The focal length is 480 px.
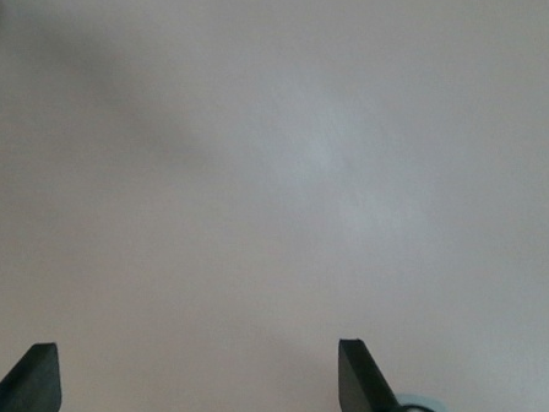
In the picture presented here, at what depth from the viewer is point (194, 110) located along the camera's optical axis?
0.460 meters

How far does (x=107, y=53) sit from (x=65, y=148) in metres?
0.103

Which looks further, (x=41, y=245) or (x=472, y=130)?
(x=472, y=130)

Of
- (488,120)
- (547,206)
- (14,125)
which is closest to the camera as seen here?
(14,125)

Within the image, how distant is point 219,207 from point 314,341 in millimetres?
187

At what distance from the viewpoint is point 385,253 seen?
0.528 m

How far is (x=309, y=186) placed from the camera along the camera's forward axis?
0.497 m

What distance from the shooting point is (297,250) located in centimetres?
51.4

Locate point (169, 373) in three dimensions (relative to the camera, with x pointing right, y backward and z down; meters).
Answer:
(-0.117, -0.531, 0.186)

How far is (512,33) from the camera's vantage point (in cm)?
48.4

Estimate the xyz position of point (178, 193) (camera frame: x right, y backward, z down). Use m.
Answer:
(-0.099, -0.480, -0.013)

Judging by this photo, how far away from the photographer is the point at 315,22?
45.5 cm

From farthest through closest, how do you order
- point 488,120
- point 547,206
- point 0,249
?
point 547,206 → point 488,120 → point 0,249

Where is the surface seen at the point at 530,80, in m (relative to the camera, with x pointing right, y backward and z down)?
(0.260, -0.499, -0.129)

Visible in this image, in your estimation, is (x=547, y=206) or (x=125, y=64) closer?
(x=125, y=64)

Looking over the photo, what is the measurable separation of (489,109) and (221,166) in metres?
0.282

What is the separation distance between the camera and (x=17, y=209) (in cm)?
46.0

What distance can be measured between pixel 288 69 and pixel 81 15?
20.5 cm

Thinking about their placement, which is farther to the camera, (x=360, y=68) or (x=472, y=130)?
(x=472, y=130)

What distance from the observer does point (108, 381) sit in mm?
523

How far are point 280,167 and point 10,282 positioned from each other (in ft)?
1.008

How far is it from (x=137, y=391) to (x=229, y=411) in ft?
0.351

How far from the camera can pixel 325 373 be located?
21.92 inches
